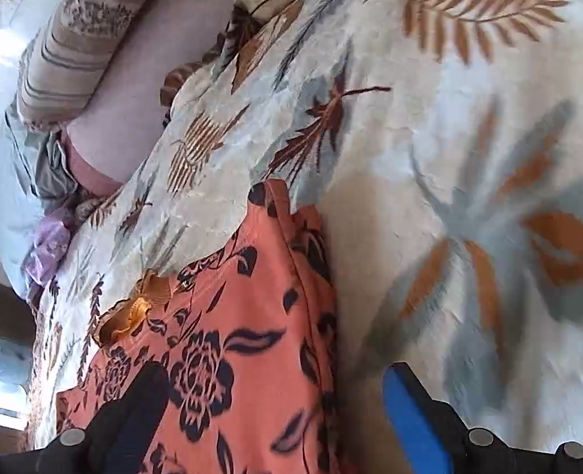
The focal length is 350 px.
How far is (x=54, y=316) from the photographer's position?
2.392 feet

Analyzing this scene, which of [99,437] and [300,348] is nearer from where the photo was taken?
[99,437]

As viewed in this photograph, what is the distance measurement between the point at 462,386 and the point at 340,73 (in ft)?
0.800

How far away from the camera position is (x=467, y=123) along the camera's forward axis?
172 millimetres

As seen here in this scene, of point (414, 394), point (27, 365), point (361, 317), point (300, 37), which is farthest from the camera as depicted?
point (27, 365)

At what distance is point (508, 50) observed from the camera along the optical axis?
0.166 meters

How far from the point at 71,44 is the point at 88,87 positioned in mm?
122

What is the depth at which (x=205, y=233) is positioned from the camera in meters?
0.341

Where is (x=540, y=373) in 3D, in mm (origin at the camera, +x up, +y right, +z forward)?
(-48, 93, 100)

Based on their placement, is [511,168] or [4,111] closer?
[511,168]

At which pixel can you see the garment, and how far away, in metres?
[241,409], 0.170 metres

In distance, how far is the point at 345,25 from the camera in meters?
0.302

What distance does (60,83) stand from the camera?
0.480m

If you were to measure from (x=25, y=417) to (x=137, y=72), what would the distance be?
49.20 inches

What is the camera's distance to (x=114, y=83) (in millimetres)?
563

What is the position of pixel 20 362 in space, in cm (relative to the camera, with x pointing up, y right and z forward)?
(-47.0, -106.1, 101.7)

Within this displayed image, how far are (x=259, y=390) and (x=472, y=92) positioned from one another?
205 millimetres

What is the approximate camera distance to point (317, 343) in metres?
0.159
